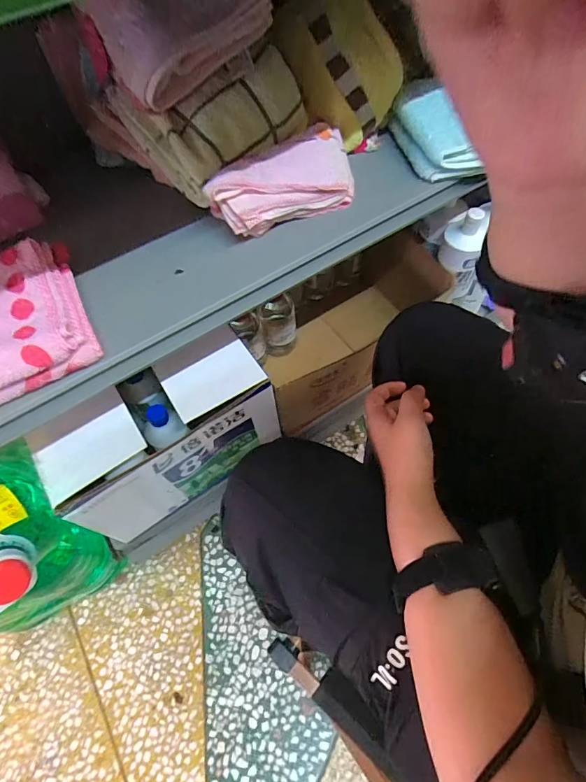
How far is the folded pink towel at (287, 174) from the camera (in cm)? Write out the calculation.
Edges: (209, 206), (348, 159)
Physical size: about 17.2 cm
Size in the image = sqrt((348 - 209)^2 + (206 - 159)^2) = 147 px
Focal length: about 410 px
Distance from the camera = focal length * physical size / size in the image = 410 * 17.2 / 147 = 48.0 cm
